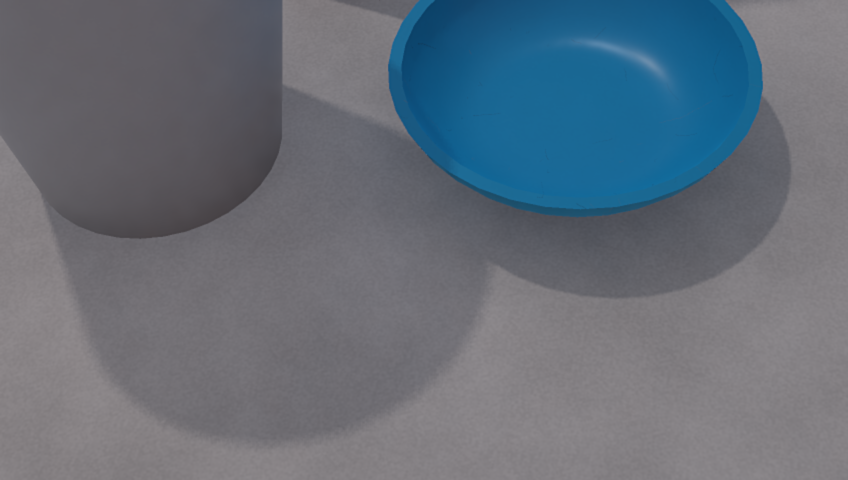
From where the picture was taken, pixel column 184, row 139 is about 0.25 metres away.
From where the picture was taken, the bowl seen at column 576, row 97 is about 0.29 metres away.
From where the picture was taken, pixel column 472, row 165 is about 0.27 metres away.
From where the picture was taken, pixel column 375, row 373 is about 0.25 metres away.
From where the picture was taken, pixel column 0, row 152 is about 0.29 metres away.
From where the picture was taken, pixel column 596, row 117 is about 0.28 metres away.
